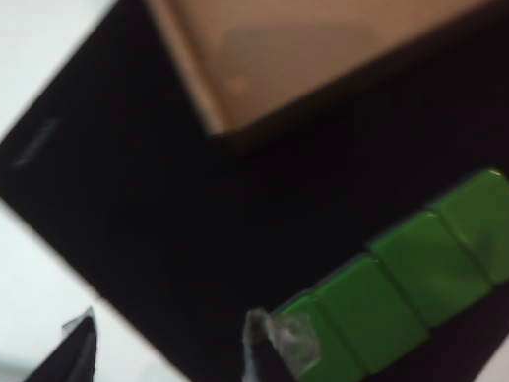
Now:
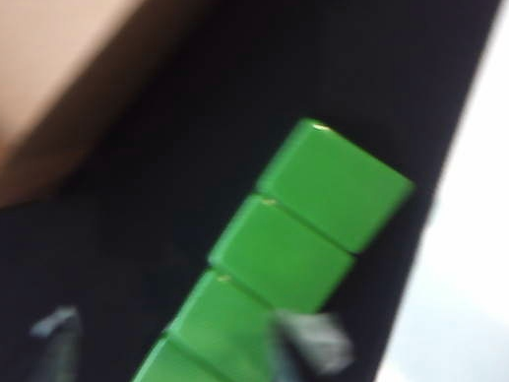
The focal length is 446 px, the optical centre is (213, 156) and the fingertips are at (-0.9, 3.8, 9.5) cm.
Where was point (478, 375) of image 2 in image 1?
out of view
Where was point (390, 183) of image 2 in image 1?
out of view
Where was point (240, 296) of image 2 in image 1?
[384, 283]
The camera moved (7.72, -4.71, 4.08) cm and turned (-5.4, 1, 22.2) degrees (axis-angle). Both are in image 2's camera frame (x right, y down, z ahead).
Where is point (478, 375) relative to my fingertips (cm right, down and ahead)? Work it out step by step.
In image 1: out of view, so can't triangulate
Depth by eye ~ 17.5 cm
Right of the camera = (x - centre x) * depth / focal length = (478 - 213) * 17.5 / 446 = 10.4 cm
Down from the camera = (y - centre y) * depth / focal length = (375 - 156) * 17.5 / 446 = 8.6 cm
Offset = (right, down, depth) - fingertips = (10.4, 8.6, 17.5) - (-0.9, 3.8, 9.5) = (11.3, 4.8, 8.0) cm
Between the fingers? no
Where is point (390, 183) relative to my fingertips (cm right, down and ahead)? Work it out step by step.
In image 1: out of view, so can't triangulate
Depth by eye ~ 15.7 cm
Right of the camera = (x - centre x) * depth / focal length = (390 - 213) * 15.7 / 446 = 6.2 cm
Down from the camera = (y - centre y) * depth / focal length = (183 - 156) * 15.7 / 446 = 1.0 cm
Offset = (right, down, depth) - fingertips = (6.2, 1.0, 15.7) - (-0.9, 3.8, 9.5) = (7.1, -2.8, 6.2) cm
Between the fingers? no
